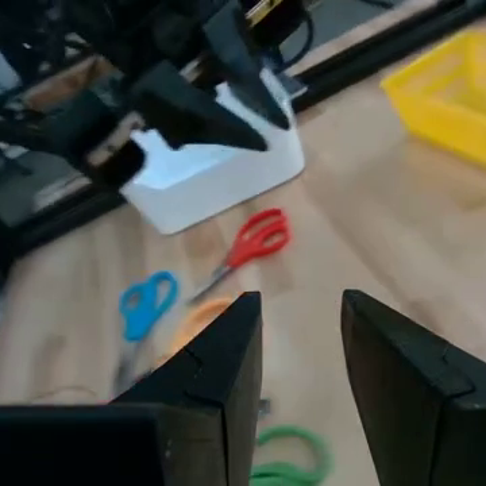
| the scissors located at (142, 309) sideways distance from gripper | Left 4.9 inches. |
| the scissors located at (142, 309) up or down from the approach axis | Down. |
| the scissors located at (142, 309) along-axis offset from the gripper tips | 10.0 inches. |
